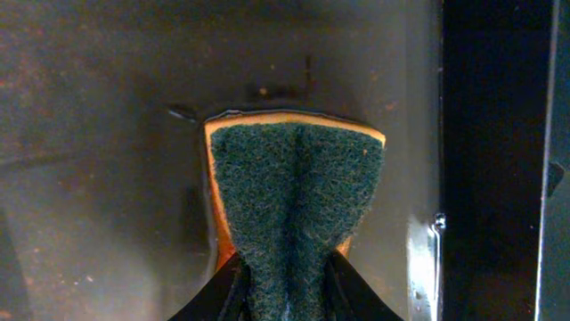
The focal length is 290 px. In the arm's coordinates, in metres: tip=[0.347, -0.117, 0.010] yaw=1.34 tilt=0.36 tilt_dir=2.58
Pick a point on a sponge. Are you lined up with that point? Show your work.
Sponge: at (298, 186)
Going straight down, the gripper lands at: (285, 263)
Gap right in the image ≈ 0.004 m
Gap up in the image ≈ 0.027 m
Image right, in the arm's axes = (cos(yaw), sin(yaw)) = (cos(1.34), sin(1.34)) = (0.229, 0.973)
Image up, in the arm's axes = (-sin(yaw), cos(yaw)) = (-0.973, 0.229)
Move = gap right × image right + gap up × image up = 0.004 × (0.229, 0.973) + 0.027 × (-0.973, 0.229) = (-0.025, 0.010) m
Goal = tip + move = (0.347, -0.117) + (-0.025, 0.010) = (0.322, -0.107) m
Distance to move = √((-0.025)² + 0.010²) = 0.027 m
Lined up (within 0.02 m)? 0.027 ≥ 0.02, so no
